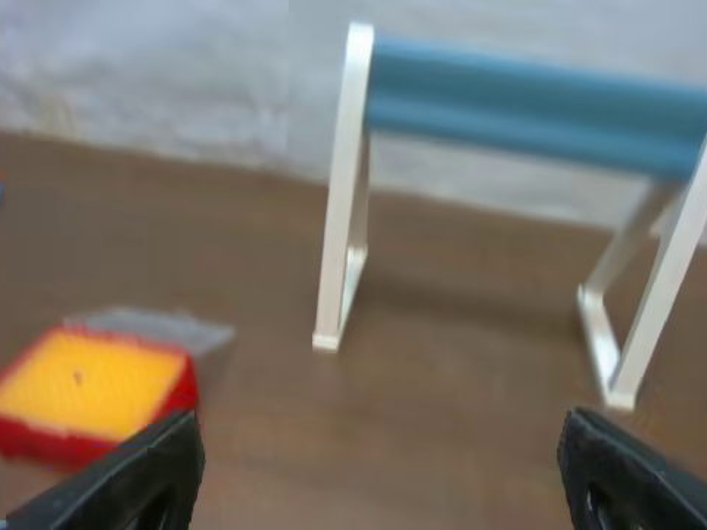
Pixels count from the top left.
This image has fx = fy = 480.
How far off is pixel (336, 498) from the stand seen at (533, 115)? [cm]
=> Somewhere around 33.1 centimetres.
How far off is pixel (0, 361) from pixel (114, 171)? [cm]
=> Somewhere around 36.7 centimetres.
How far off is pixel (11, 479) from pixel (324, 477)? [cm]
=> Somewhere around 22.8 centimetres.
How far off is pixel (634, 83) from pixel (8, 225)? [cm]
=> Somewhere around 68.5 centimetres.
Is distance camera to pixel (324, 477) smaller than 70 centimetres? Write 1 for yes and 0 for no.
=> 1
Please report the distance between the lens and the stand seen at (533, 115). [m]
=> 0.367 metres or so.
